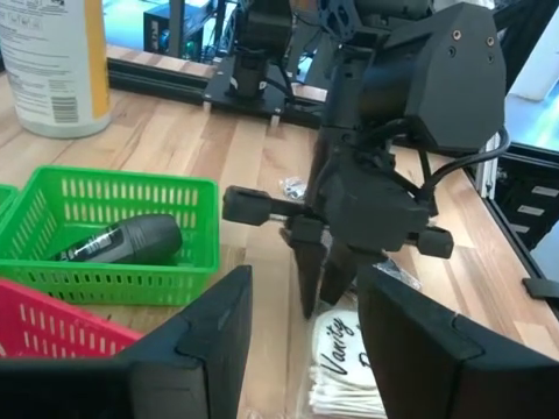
Quick sanity check: the spot at (495, 38) more than 40 cm out from the camera?
No

What's the z-distance of the spot at (289, 229) from the camera? Measure in centimetres. Round it.
29 cm

Need depth of the spot at (436, 352) from the camera. Measure in centimetres. Round it.
6 cm

Check whether the distance from the camera to the spot at (438, 105) is below 35 cm.
Yes

I'd like to know the distance between the spot at (181, 123) and the spot at (438, 105). Measure in centimetres. Round it.
41 cm

From this vantage point, how far off is the spot at (150, 291)? Measure in centimetres. Round it.
28 cm

